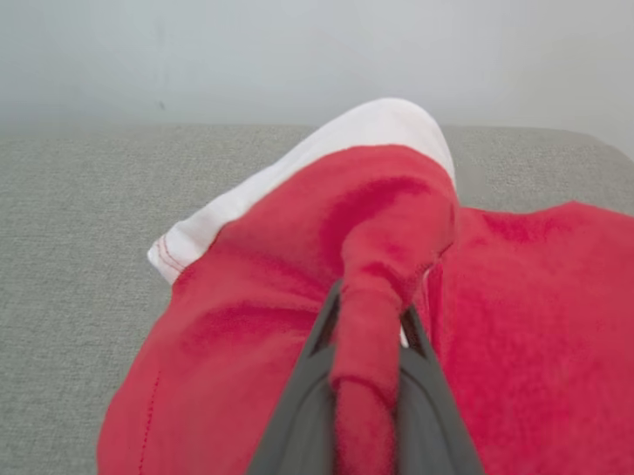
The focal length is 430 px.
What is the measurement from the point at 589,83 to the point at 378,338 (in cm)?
54.7

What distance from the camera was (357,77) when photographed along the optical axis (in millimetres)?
498

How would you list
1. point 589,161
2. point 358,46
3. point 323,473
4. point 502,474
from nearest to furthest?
point 323,473 → point 502,474 → point 589,161 → point 358,46

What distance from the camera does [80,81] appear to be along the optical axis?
535mm

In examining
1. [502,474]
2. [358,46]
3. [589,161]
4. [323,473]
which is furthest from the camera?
[358,46]

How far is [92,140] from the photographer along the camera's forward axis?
359 millimetres

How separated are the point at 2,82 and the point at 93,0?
176mm

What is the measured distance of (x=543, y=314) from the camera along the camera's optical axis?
8.00 inches

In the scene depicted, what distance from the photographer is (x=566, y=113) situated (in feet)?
1.668

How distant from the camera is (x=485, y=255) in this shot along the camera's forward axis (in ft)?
0.748

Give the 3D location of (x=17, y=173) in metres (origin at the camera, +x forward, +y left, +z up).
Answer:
(0.328, 0.210, 0.046)

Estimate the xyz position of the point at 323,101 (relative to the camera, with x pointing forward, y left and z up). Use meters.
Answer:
(0.528, -0.009, 0.165)

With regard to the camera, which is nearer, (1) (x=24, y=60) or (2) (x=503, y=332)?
(2) (x=503, y=332)

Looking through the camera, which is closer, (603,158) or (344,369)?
(344,369)

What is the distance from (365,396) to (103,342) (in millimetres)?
201

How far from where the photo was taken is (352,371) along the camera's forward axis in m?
0.069

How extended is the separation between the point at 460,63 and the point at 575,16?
0.126 metres

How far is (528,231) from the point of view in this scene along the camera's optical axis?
242mm

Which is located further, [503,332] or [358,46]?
[358,46]

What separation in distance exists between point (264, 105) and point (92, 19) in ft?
0.641

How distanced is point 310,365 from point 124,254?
0.223 meters

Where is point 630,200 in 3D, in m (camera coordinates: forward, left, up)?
(0.306, -0.243, 0.028)

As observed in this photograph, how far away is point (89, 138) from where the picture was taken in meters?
0.364
